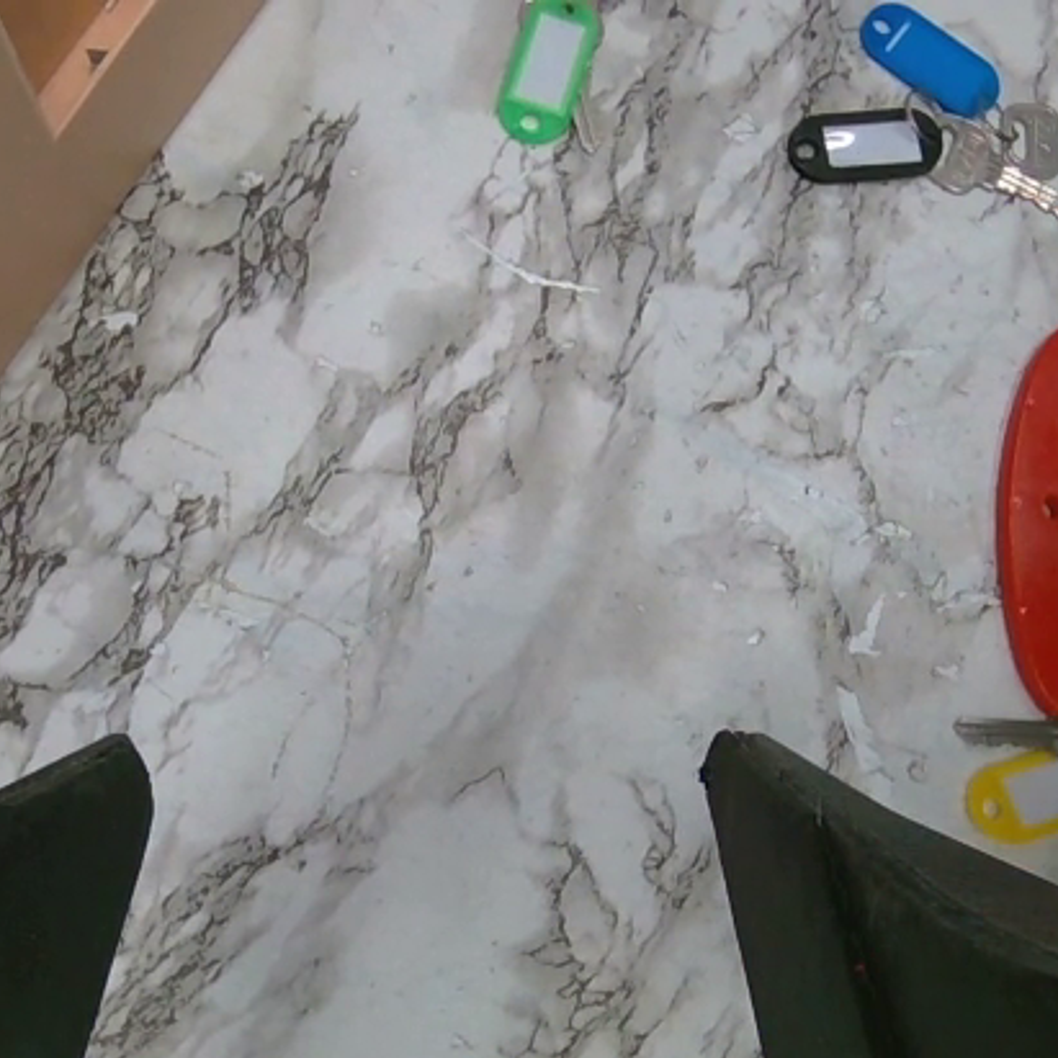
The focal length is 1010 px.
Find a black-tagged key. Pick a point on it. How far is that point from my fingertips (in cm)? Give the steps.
Where the fingertips would meet: at (429, 757), depth: about 14.9 cm
Black-tagged key: at (843, 148), depth: about 30.3 cm
Ahead = object depth - fingertip depth = 30.3 - 14.9 = 15.4 cm
Right of the fingertips: about 11.8 cm
Down from the fingertips: about -16.5 cm
Distance = sqrt(ahead^2 + right^2 + down^2) = sqrt(15.4^2 + 11.8^2 + (-16.5)^2) = 25.5 cm
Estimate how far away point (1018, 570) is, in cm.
28.6
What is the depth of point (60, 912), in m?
0.12
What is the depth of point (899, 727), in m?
0.28
